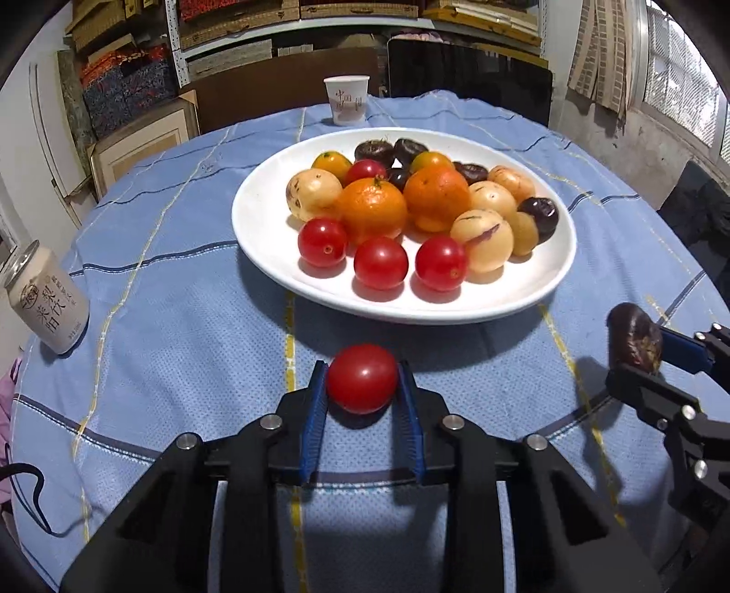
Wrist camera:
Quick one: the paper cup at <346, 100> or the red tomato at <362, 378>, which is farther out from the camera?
the paper cup
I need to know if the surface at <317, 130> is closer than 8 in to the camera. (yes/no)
no
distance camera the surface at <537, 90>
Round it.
about 39 in
